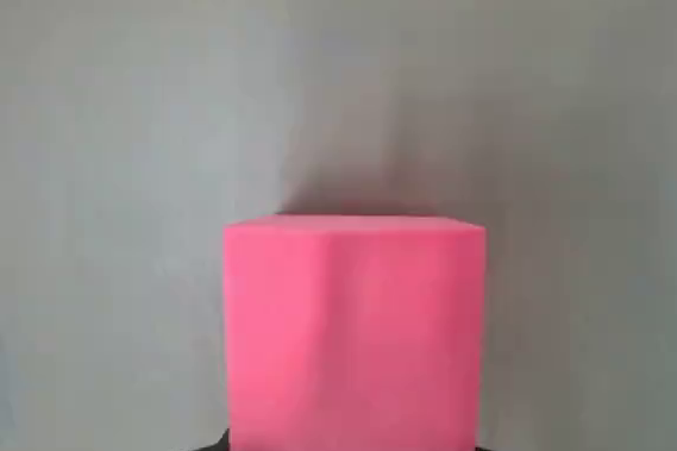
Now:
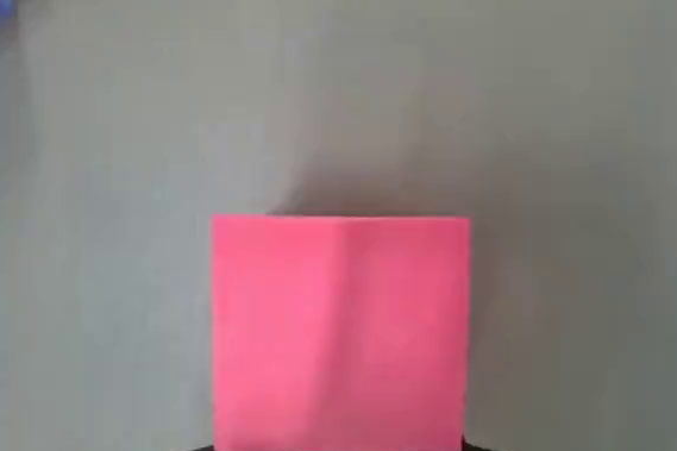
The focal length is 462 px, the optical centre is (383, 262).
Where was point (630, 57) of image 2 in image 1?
out of view
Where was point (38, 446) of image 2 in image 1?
[89, 65]
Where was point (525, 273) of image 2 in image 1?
out of view
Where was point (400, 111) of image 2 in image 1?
out of view
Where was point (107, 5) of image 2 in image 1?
out of view
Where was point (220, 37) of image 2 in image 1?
out of view
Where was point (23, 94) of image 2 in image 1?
out of view
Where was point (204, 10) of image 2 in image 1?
out of view
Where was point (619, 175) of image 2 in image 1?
out of view
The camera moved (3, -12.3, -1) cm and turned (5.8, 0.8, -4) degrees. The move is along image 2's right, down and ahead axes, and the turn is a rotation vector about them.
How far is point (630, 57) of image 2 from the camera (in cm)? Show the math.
Match in image 1: out of view, so can't triangulate
Estimated depth ~ 16.9 cm
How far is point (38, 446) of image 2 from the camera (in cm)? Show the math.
Match in image 1: (89, 65)
Lens distortion: small
Without the rotation = (89, 65) rotated by (-5.8, -0.8, 4) degrees = (104, 97)
Parallax in y = 97 - 446 = -349 px
Pixels from centre = 97 - 262 = -165 px
Depth = (focal length * move down - pixels from centre * move ahead) / parallax = (462 * (-12.3) - (-165) * (-1)) / (-349) = (-5682.6 - 165) / (-349) = -5847.6 / (-349) = 16.8 cm
